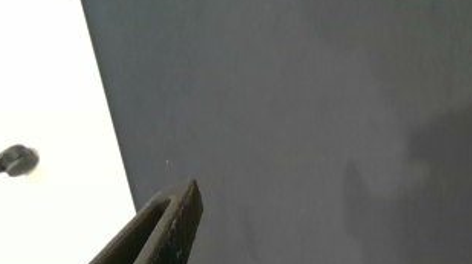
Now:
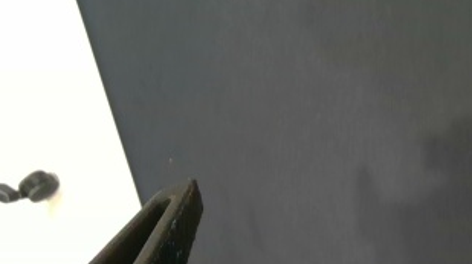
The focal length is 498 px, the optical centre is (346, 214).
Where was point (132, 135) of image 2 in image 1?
[129, 132]
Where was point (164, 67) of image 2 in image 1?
[166, 67]
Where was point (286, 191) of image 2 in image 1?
[284, 201]
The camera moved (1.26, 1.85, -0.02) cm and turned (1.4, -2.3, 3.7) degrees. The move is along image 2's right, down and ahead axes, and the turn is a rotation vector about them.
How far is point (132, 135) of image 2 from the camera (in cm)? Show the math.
Same point in image 1: (129, 132)
Lens distortion: small
With the camera's turn undone = (129, 132) rotated by (-1.4, 2.3, -3.7) degrees = (149, 159)
Parallax in y = 159 - 135 = 24 px
Pixels from centre = 159 - 214 = -55 px
Depth = (focal length * move down - pixels from centre * move ahead) / parallax = (498 * 1.85 - (-55) * (-0.02)) / 24 = (921.3 - 1.1) / 24 = 920.2 / 24 = 38.3 cm
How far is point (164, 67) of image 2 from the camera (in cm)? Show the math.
Same point in image 1: (166, 67)
Lens distortion: small
With the camera's turn undone = (166, 67) rotated by (-1.4, 2.3, -3.7) degrees = (181, 93)
Parallax in y = 93 - 67 = 26 px
Pixels from centre = 93 - 214 = -121 px
Depth = (focal length * move down - pixels from centre * move ahead) / parallax = (498 * 1.85 - (-121) * (-0.02)) / 26 = (921.3 - 2.42) / 26 = 918.88 / 26 = 35.3 cm
